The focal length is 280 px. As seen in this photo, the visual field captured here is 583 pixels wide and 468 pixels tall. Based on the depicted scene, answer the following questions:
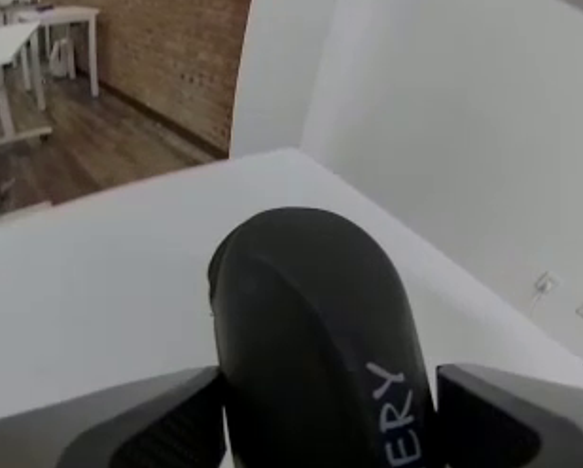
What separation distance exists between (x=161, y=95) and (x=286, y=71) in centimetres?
126.8

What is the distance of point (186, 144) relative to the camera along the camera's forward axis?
1.874 m

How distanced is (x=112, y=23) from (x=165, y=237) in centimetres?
263.4

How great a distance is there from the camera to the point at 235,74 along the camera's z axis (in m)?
1.436

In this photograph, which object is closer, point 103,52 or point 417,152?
point 417,152

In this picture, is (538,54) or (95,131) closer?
(538,54)

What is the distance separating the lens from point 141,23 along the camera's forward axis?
1.656m

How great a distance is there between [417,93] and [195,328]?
1.137m

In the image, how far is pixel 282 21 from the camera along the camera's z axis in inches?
37.80

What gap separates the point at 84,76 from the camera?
2.414 metres

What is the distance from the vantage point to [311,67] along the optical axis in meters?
0.992

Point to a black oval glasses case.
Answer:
(322, 319)

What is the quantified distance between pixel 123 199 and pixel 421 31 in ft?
3.705

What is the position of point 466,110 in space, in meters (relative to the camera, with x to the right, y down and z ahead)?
(0.659, -0.469, 0.918)

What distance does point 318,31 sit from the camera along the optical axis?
2.977 ft

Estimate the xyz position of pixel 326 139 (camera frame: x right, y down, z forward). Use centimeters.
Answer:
(16.8, -46.3, 133.9)

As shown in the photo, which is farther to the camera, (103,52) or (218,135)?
(103,52)

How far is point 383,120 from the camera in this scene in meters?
1.133
